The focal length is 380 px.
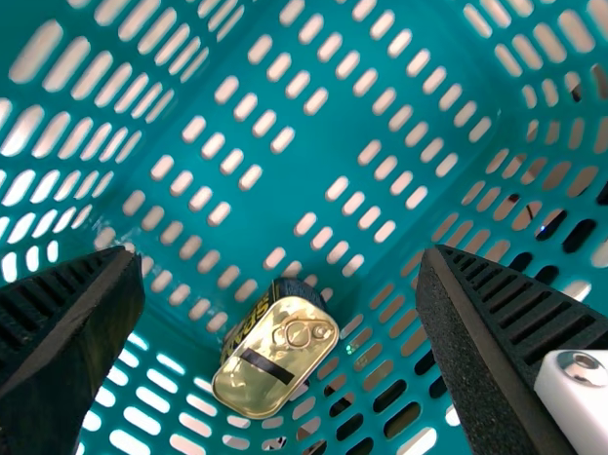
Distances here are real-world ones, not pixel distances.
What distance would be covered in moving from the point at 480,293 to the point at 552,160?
193mm

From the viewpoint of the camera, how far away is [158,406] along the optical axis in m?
0.256

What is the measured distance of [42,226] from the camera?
228 mm

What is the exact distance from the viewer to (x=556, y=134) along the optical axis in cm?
24.2

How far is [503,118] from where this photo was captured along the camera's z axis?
292 mm

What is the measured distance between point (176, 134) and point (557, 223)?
0.253 metres

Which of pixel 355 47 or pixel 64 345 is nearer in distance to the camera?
pixel 64 345

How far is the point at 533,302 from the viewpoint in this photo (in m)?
0.085

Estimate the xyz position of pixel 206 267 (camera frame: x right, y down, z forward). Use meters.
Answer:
(-0.078, 0.032, 0.304)

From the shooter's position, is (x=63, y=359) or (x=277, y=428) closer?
(x=63, y=359)

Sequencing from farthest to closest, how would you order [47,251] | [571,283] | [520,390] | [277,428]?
[277,428], [47,251], [571,283], [520,390]

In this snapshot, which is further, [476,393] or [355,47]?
[355,47]

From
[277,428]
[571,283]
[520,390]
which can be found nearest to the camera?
[520,390]

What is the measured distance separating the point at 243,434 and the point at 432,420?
0.482 ft

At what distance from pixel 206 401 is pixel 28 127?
218 millimetres

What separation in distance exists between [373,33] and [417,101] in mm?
60

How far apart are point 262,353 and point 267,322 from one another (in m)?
0.025

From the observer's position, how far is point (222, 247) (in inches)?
11.88

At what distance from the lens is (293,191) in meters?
0.297

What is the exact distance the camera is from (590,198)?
0.198 meters

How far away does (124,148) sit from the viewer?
0.804 feet

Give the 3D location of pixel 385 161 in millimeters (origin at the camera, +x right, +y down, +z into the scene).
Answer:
(64, -52, 299)

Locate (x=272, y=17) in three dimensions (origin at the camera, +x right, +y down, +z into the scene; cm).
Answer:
(-2.2, -14.9, 26.5)
